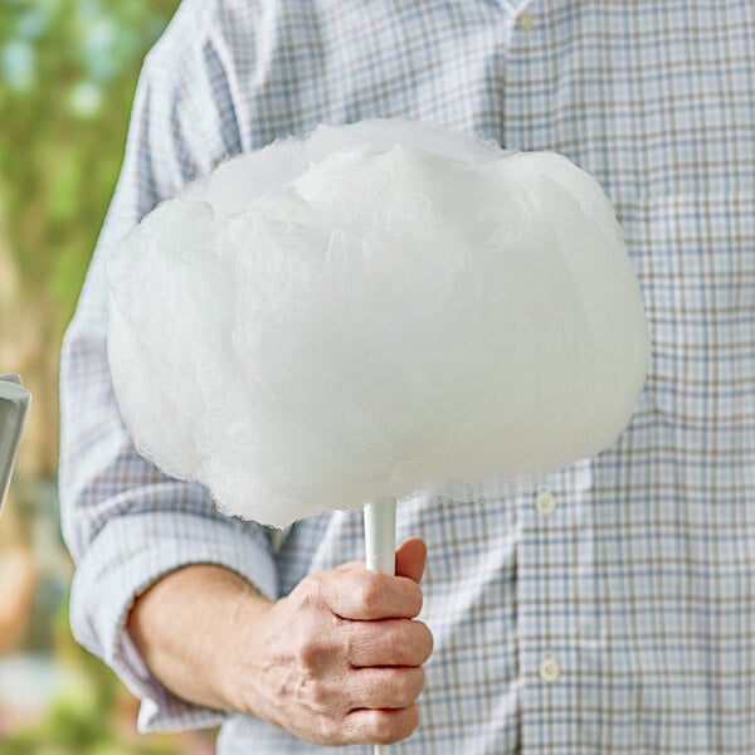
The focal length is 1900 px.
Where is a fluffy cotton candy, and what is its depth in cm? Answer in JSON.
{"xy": [376, 320], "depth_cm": 94.3}
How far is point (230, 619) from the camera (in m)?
1.28
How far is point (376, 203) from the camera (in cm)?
97.0
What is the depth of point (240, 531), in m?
1.39
